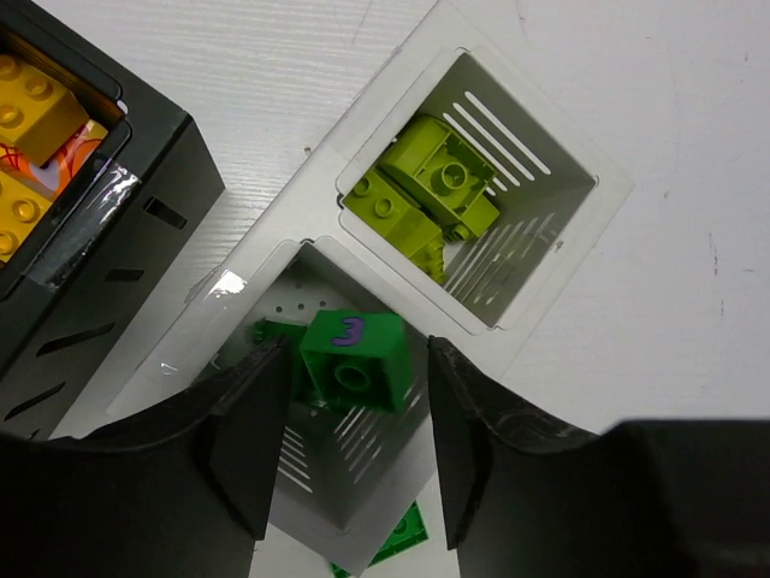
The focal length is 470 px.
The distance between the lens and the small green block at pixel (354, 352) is 0.149 m.
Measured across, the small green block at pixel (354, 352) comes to 0.037 m.
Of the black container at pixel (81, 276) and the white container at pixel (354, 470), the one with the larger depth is the white container.
